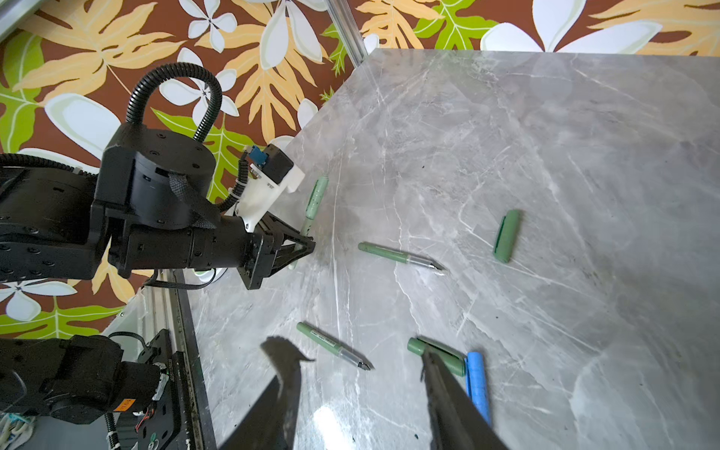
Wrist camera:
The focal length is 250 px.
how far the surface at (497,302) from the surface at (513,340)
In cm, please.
3.4 centimeters

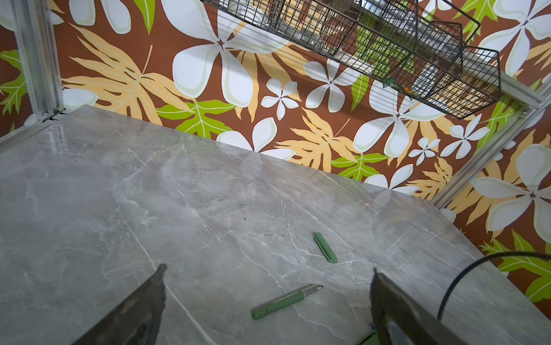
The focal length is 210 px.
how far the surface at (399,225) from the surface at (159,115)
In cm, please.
67.8 centimeters

